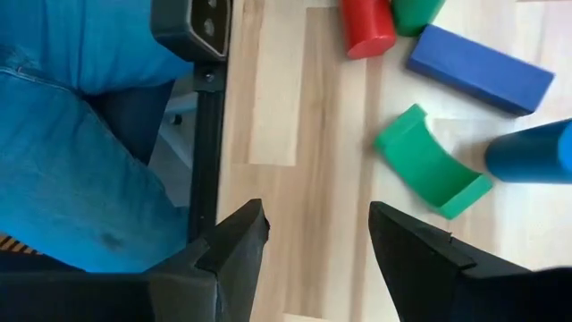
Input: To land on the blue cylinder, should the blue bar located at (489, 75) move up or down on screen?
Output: Down.
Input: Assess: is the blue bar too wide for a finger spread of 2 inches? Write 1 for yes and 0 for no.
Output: 0
